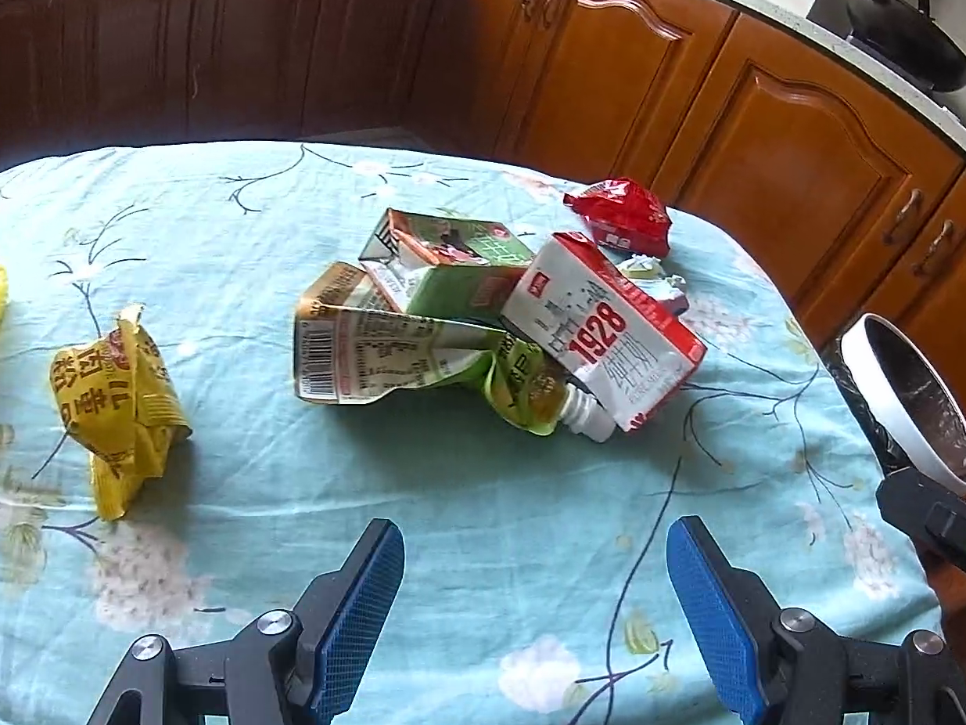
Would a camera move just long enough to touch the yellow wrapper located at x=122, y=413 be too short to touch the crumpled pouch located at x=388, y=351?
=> yes
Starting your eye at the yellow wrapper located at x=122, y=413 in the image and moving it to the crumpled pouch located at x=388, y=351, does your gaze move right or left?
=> right
